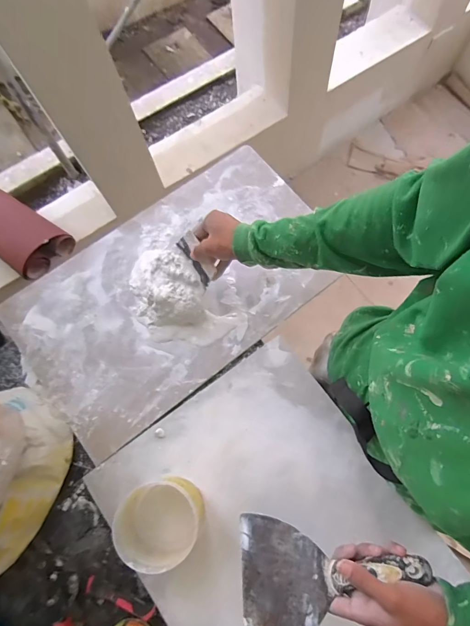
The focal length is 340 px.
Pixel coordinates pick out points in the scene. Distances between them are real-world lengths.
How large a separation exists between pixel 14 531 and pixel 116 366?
0.268 m

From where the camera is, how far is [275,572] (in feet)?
1.208

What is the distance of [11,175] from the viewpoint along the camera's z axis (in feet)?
6.067

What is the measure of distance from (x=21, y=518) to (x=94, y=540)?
0.135 m

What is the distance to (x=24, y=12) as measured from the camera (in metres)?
0.810

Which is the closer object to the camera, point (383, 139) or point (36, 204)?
point (383, 139)

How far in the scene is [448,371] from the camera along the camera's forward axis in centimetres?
25.4

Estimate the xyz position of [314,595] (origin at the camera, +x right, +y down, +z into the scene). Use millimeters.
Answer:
(90, 318, 346)

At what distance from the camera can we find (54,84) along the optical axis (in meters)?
0.935

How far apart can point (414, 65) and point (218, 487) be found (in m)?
1.948

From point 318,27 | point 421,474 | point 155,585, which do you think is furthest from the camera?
point 318,27

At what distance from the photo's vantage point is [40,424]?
54.8 cm

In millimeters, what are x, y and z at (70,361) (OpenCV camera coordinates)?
(-291, 93, 634)

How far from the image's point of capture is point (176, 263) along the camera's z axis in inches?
24.02

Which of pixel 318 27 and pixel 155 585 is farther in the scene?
pixel 318 27

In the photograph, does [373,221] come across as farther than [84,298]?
No

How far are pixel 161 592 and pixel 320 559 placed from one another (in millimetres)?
283

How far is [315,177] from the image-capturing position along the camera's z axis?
5.419ft

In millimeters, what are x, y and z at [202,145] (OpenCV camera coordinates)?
(-111, -609, 1347)

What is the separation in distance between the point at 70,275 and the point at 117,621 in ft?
1.923

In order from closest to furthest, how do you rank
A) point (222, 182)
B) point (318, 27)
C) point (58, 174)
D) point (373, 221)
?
1. point (373, 221)
2. point (222, 182)
3. point (318, 27)
4. point (58, 174)

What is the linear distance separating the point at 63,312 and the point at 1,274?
0.728 m

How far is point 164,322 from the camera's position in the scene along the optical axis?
63.1 cm
